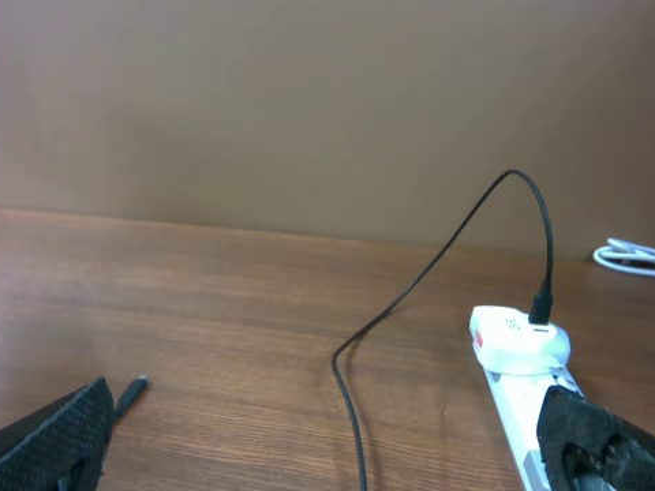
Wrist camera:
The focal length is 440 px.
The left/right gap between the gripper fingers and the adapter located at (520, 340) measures 149 mm right.
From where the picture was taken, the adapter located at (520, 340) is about 341 mm away.
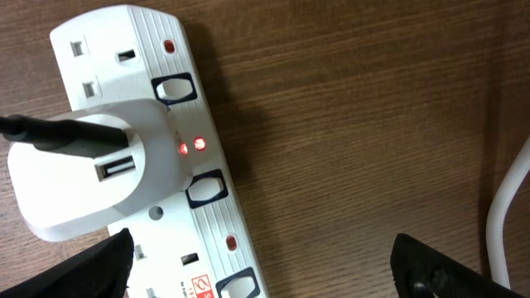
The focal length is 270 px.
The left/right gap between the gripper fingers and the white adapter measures 68 mm left.
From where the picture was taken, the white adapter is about 102 mm away.
